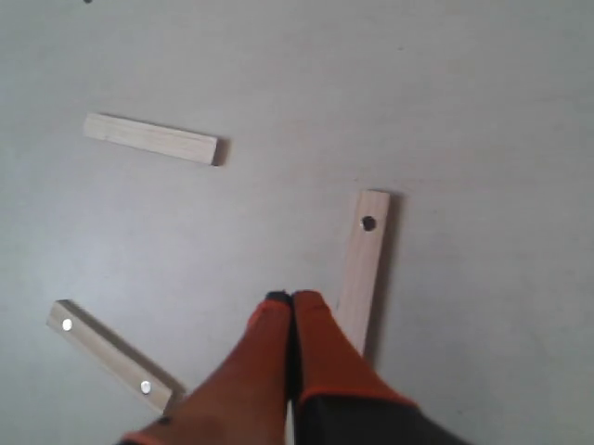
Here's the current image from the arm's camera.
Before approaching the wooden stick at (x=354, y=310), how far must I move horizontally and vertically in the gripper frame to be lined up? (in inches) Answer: 1.3 inches to the right; 2.8 inches down
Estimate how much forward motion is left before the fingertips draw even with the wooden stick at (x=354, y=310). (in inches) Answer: 4.4 inches
